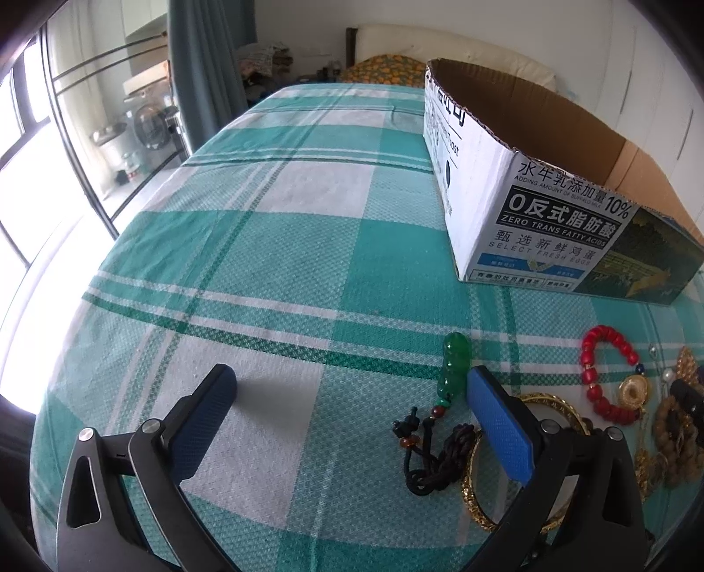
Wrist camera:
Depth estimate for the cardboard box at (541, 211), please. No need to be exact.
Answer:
9 centimeters
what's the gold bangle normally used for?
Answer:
It's worn around the wrist as jewellery.
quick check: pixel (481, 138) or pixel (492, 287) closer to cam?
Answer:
pixel (481, 138)
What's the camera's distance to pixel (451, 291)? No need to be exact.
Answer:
14 centimeters
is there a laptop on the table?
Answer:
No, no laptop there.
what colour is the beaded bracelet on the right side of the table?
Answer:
The beaded bracelet is red.
